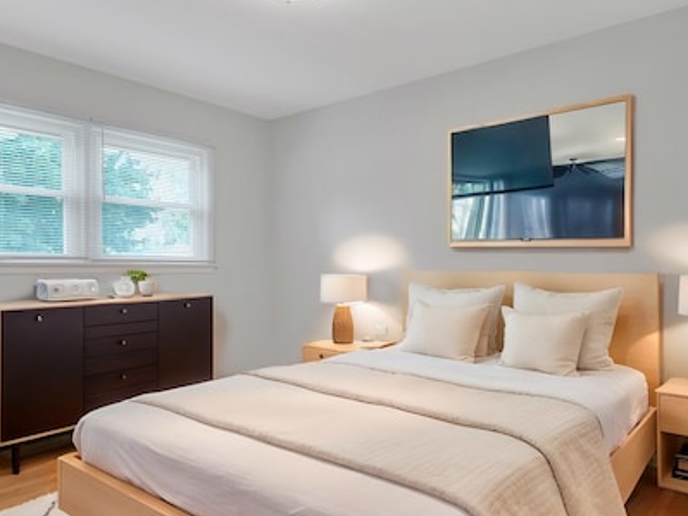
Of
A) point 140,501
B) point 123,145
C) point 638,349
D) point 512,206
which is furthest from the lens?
point 123,145

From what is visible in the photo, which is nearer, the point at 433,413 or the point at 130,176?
the point at 433,413

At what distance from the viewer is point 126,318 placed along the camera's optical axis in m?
3.51

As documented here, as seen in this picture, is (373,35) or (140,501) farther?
(373,35)

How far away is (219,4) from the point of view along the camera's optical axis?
9.29 ft

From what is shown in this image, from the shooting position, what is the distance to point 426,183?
12.6 ft

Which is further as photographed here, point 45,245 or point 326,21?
point 45,245

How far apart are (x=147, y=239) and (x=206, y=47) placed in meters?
1.58

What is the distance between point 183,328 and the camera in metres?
3.84

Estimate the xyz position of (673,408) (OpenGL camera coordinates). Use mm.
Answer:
(1587, -722, -2324)

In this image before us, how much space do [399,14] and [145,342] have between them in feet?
8.71

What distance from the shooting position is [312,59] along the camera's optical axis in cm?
353

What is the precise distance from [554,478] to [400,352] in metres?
1.69

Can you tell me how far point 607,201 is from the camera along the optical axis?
2.92 metres

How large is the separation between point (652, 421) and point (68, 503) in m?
2.65

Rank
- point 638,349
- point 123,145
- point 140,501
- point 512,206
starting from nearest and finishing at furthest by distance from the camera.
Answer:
point 140,501 → point 638,349 → point 512,206 → point 123,145

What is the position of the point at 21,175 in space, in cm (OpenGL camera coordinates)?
(-208, 53, -353)

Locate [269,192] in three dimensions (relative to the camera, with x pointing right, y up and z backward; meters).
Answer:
(-0.70, 0.62, -5.03)

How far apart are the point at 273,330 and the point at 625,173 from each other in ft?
10.9

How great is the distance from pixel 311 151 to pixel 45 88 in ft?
6.56

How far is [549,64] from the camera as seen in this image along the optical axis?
126 inches

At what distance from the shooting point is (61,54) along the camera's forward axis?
357 centimetres

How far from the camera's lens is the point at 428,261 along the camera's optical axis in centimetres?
380
